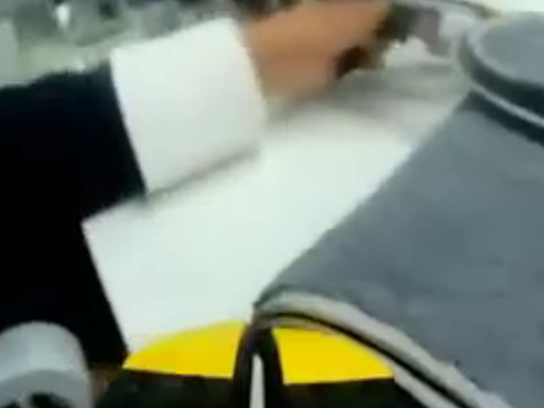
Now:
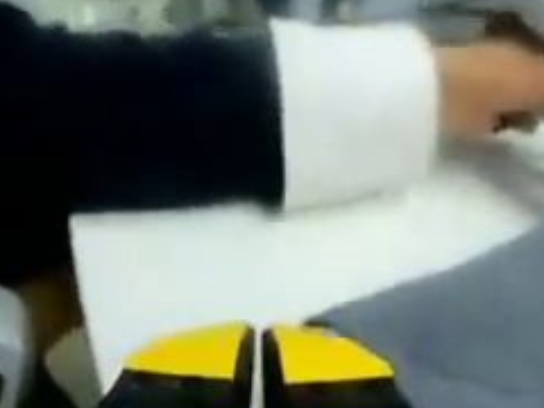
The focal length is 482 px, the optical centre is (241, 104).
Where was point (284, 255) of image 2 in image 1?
[266, 221]
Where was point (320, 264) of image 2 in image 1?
[297, 220]
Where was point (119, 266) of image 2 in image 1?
[131, 267]
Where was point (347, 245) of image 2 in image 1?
[320, 199]
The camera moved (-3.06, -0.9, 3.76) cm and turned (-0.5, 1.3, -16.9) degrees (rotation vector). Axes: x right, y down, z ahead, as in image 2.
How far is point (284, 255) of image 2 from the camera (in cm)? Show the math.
Match in image 1: (266, 221)
Lens distortion: small
Corrected for the turn = (266, 221) rotated by (0.5, -1.3, 16.9) degrees = (221, 217)
Parallax in x = 221 - 284 = -63 px
Pixels from centre = 221 - 241 = -20 px
Depth = (focal length * move right - pixels from centre * move ahead) / parallax = (482 * (-3.06) - (-20) * 3.76) / (-63) = (-1474.92 - (-75.2)) / (-63) = -1399.72 / (-63) = 22.2 cm
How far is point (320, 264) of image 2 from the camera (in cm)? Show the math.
Match in image 1: (297, 220)
Lens distortion: too large to triangulate
Depth: about 20.9 cm
